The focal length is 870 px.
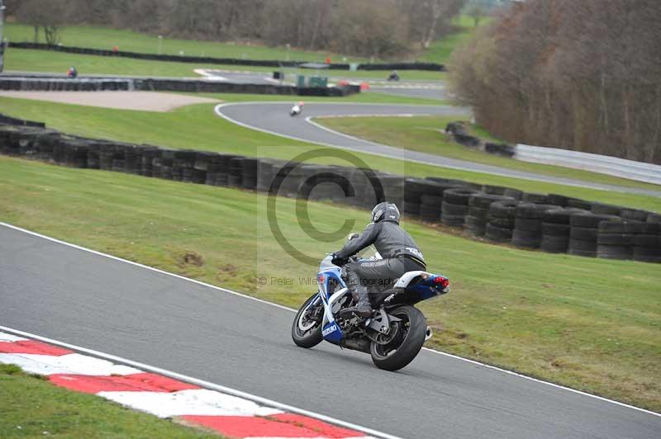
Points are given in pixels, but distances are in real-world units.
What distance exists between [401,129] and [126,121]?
1517cm

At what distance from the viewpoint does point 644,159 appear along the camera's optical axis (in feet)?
120

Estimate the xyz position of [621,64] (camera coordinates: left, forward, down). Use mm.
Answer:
(-12330, 37000, -6559)

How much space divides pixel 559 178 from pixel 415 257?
25823mm

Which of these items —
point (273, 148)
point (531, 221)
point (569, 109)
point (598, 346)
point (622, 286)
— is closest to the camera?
point (598, 346)

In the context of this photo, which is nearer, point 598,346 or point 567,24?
point 598,346

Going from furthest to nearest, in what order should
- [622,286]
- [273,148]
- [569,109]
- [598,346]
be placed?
[569,109] > [273,148] > [622,286] > [598,346]

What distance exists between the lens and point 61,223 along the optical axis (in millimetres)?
14336

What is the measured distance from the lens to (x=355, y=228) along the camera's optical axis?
1706 centimetres

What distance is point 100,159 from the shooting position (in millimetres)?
23062

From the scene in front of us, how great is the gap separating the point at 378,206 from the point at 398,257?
63cm

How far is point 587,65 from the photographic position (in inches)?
1535

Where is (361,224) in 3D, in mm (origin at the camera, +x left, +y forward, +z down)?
(-623, 17578, 108)

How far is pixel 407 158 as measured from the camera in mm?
35188

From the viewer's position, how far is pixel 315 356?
8.70m

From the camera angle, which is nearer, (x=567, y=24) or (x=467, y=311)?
(x=467, y=311)

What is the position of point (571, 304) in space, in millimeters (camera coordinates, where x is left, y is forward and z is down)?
(-3111, 11289, 1094)

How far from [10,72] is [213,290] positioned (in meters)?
55.4

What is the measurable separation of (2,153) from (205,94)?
33394 mm

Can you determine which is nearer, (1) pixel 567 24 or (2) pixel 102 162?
(2) pixel 102 162

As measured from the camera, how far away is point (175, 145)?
32.8 metres

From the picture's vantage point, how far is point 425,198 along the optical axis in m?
19.3

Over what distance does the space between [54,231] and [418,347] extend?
7.76 metres
